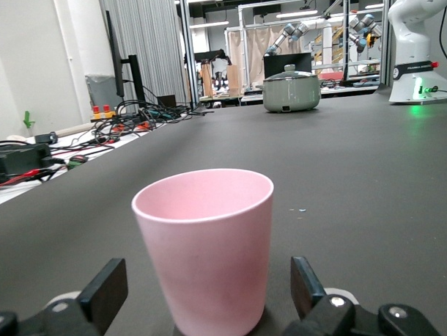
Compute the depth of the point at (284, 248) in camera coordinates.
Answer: approximately 9.2 inches
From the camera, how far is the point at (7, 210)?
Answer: approximately 15.6 inches
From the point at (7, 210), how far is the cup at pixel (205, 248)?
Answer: approximately 15.8 inches
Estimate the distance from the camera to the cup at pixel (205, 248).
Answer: approximately 4.9 inches
